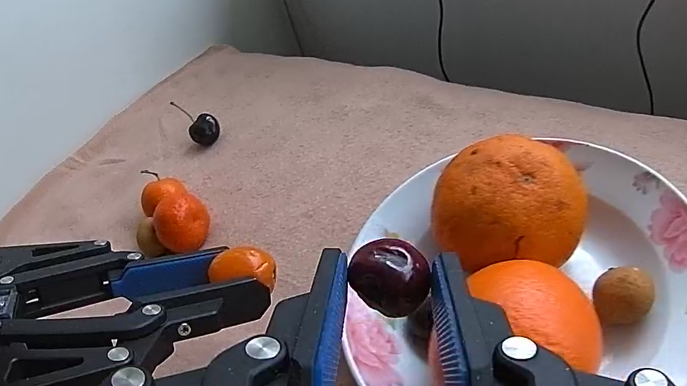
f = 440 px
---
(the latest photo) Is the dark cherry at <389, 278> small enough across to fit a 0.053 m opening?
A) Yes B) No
A) Yes
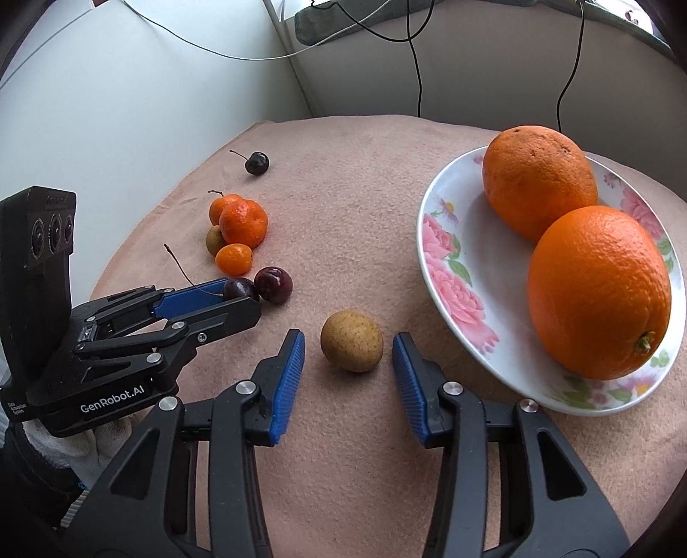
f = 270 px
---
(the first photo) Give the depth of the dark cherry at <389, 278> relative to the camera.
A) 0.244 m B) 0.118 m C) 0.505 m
B) 0.118 m
